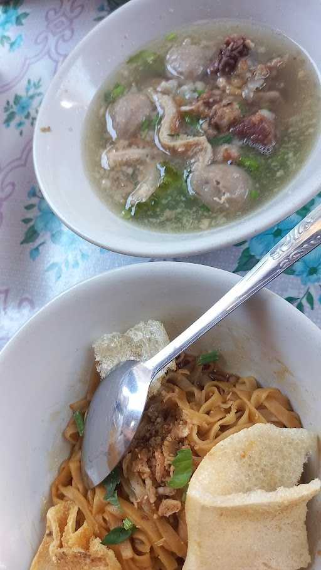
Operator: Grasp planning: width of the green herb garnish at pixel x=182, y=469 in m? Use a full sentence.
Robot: The width of the green herb garnish at pixel x=182, y=469 is 0.010 meters.
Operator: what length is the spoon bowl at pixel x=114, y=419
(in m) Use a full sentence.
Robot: Measured along its longest side, the spoon bowl at pixel x=114, y=419 is about 0.064 meters.
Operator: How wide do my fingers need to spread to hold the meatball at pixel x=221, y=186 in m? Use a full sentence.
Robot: The width of the meatball at pixel x=221, y=186 is 0.033 meters.
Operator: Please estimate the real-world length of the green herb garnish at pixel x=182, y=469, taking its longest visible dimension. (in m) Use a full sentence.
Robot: Measured end to end, the green herb garnish at pixel x=182, y=469 is approximately 0.019 meters.
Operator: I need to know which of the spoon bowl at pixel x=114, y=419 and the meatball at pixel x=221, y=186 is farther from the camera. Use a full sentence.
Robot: Given the spoon bowl at pixel x=114, y=419 and the meatball at pixel x=221, y=186, the farther one from the lens is the meatball.
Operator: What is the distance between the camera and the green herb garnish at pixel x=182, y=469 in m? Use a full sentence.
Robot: Relative to the camera, the green herb garnish at pixel x=182, y=469 sits at a depth of 0.364 meters.
